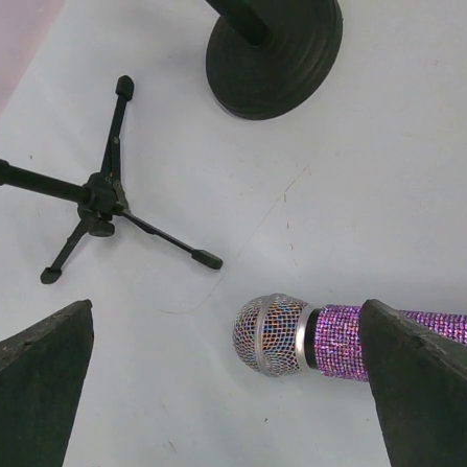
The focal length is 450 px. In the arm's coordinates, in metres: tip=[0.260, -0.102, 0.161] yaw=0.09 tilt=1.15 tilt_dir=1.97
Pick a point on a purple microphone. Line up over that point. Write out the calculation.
Purple microphone: pixel (294, 336)
Spot straight below the gripper: (348, 318)
Error right in the image ≈ -0.030 m
Error up in the image ≈ -0.009 m
Image right, in the arm's axes = (cos(yaw), sin(yaw)) = (cos(0.09), sin(0.09)) = (0.996, 0.090)
Image up, in the arm's axes = (-sin(yaw), cos(yaw)) = (-0.090, 0.996)
Move = error right × image right + error up × image up = -0.030 × (0.996, 0.090) + (-0.009) × (-0.090, 0.996) = (-0.029, -0.012) m
Target = tip + move = (0.260, -0.102) + (-0.029, -0.012) = (0.231, -0.114) m
Distance to move = √((-0.029)² + (-0.012)²) = 0.031 m
Lined up before the move (within 0.02 m)? 0.031 ≥ 0.02, so no
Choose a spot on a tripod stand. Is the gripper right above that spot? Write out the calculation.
Tripod stand: pixel (106, 206)
Spot straight below the gripper: (348, 318)
Error right in the image ≈ -0.199 m
Error up in the image ≈ 0.096 m
Image right, in the arm's axes = (cos(yaw), sin(yaw)) = (cos(0.09), sin(0.09)) = (0.996, 0.090)
Image up, in the arm's axes = (-sin(yaw), cos(yaw)) = (-0.090, 0.996)
Move = error right × image right + error up × image up = -0.199 × (0.996, 0.090) + 0.096 × (-0.090, 0.996) = (-0.207, 0.078) m
Target = tip + move = (0.260, -0.102) + (-0.207, 0.078) = (0.053, -0.024) m
Distance to move = √((-0.207)² + 0.078²) = 0.221 m
Lined up (within 0.02 m)? 0.221 ≥ 0.02, so no
